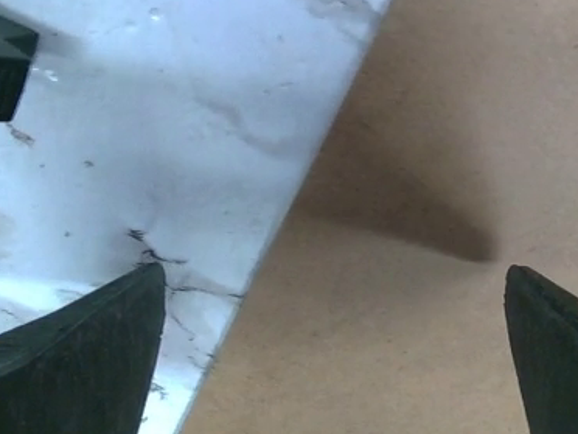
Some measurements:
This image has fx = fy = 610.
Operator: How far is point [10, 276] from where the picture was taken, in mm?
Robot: About 156mm from the camera.
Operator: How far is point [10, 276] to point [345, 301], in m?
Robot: My estimate is 0.083m.
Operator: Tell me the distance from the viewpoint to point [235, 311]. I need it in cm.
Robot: Depth: 16.3cm.
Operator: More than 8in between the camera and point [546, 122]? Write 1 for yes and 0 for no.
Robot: 0
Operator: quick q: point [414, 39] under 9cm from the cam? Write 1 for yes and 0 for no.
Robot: 0
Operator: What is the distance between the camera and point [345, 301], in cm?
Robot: About 16.2cm from the camera.
